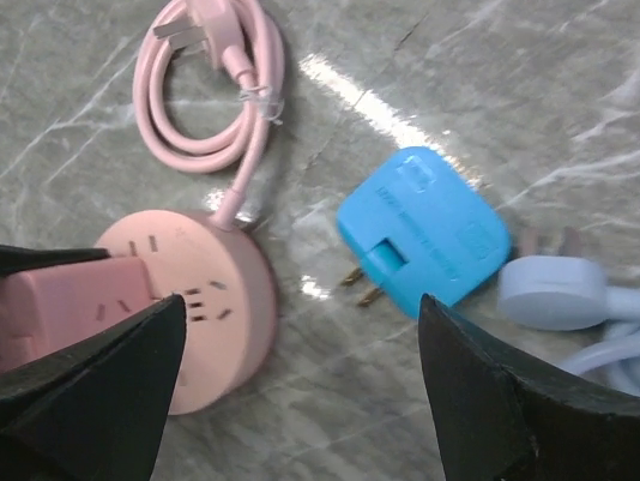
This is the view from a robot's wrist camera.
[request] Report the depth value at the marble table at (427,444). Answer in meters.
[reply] 0.209 m
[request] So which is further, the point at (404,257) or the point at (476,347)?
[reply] The point at (404,257)
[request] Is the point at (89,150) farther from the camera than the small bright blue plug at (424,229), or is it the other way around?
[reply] The point at (89,150)
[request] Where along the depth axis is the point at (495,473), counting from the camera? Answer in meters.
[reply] 0.082 m
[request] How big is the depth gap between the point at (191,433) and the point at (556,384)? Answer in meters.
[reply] 0.175 m
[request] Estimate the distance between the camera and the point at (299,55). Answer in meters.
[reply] 0.240 m
